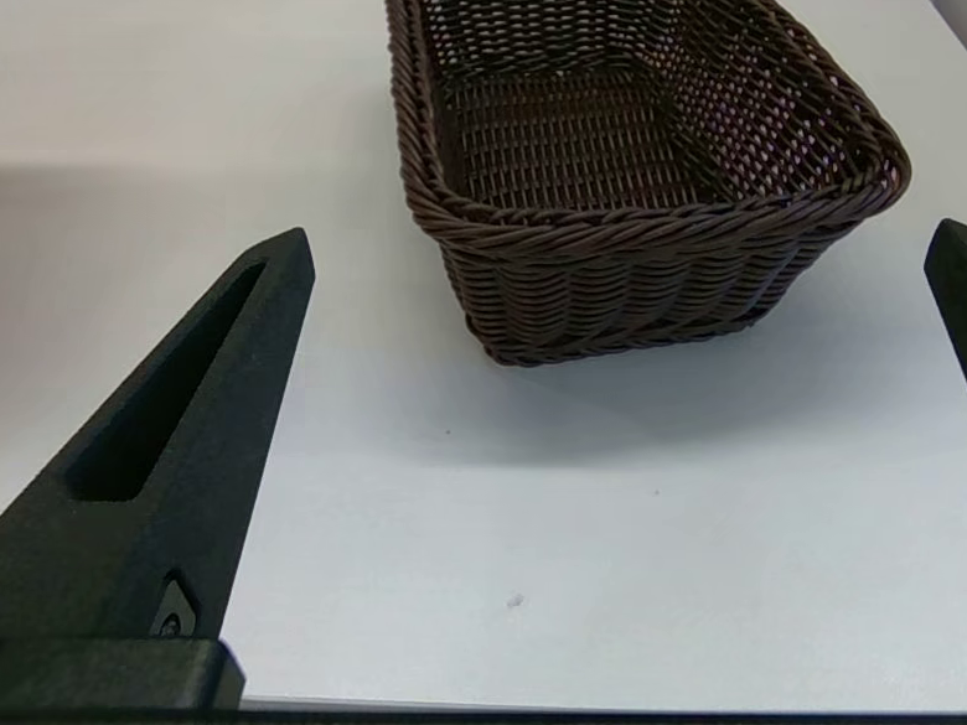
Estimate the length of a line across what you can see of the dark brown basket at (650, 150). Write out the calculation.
Real size ≈ 21.5 cm
Edges: (401, 157), (860, 91)
Size in pixels = √((860 − 401)² + (157 − 91)²) = 464 px
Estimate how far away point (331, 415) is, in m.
0.355
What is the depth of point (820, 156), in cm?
38.0
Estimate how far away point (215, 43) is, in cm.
62.0
